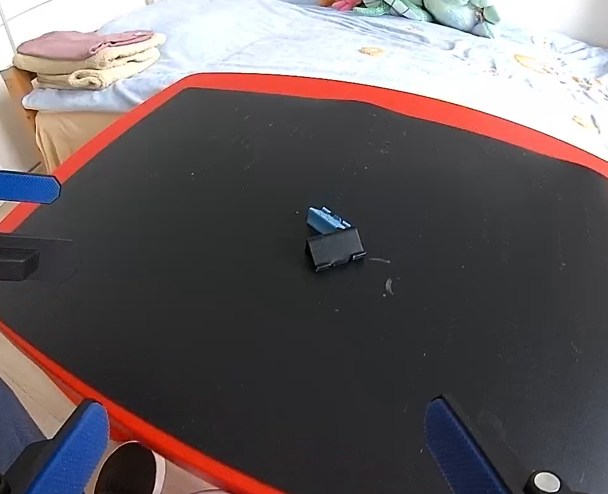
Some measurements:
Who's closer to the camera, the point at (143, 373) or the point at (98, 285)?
The point at (143, 373) is nearer the lens.
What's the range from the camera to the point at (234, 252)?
The point at (234, 252) sits about 30.5 cm away.
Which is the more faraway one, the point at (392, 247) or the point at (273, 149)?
That's the point at (273, 149).
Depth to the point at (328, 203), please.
Maybe 34.6 cm.
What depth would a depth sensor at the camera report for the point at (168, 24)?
About 98.4 cm from the camera.
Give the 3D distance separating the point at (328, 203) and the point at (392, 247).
Roughly 7.4 cm.
